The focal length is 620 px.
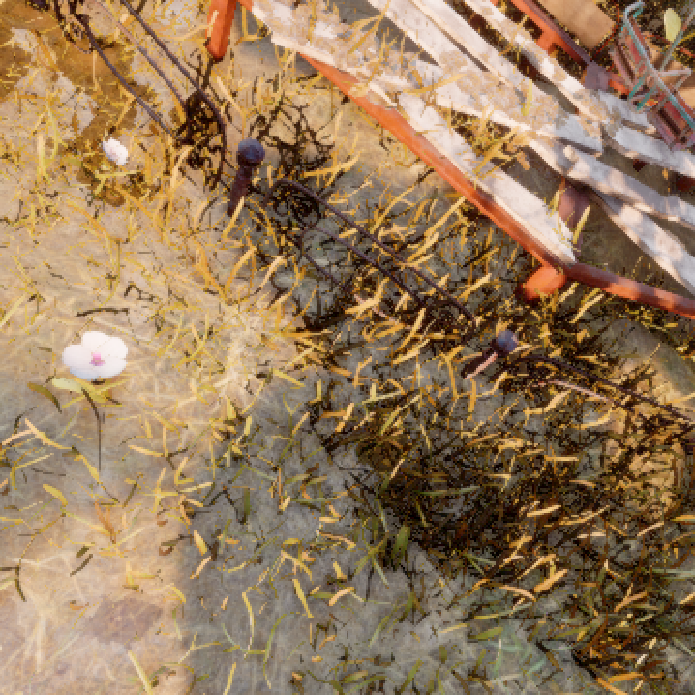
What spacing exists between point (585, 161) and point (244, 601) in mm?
3969

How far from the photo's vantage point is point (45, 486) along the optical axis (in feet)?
10.2

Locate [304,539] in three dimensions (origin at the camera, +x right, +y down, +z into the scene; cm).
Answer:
(-21, 108, 351)

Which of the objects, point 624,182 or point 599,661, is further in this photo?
point 624,182

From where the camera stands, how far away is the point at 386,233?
4.57 m

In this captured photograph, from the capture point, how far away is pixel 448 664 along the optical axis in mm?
3275

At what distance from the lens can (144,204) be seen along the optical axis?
4409mm

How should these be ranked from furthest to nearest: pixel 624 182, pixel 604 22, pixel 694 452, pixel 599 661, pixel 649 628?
pixel 604 22
pixel 624 182
pixel 694 452
pixel 649 628
pixel 599 661

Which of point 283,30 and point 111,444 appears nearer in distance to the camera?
point 111,444

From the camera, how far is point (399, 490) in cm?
372

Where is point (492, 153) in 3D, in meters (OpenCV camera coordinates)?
(1.08, -1.39, 4.43)

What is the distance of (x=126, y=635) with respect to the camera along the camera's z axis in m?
3.07

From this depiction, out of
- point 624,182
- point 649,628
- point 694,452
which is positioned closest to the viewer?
point 649,628

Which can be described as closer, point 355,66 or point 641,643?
point 641,643

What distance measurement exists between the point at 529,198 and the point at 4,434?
3.70 metres

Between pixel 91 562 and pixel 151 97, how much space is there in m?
3.29

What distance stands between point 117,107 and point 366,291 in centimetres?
209

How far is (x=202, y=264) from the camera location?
4010mm

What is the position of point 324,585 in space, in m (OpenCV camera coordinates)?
(-0.10, 1.31, 3.39)

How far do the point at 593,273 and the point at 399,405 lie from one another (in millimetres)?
1971

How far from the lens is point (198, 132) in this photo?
15.5 ft

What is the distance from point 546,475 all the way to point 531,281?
164 centimetres

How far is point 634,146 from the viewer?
5.49m
